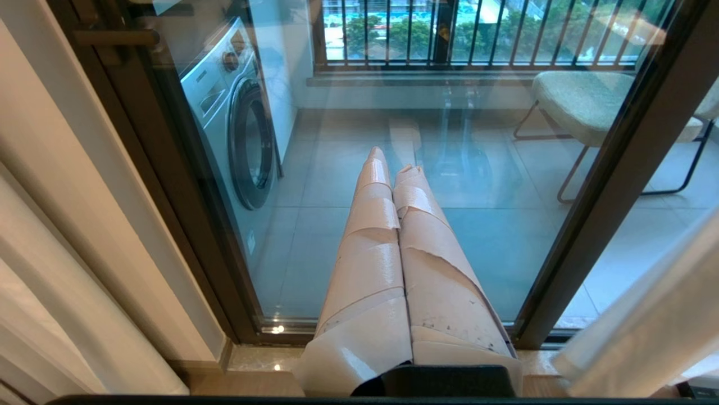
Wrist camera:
Input: Pixel (x=259, y=122) is how far from the camera in centimeters?
Output: 76.3 cm
Input: Is there a black railing in view? True or false?
Output: true
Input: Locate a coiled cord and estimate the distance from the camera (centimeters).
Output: coiled cord not visible
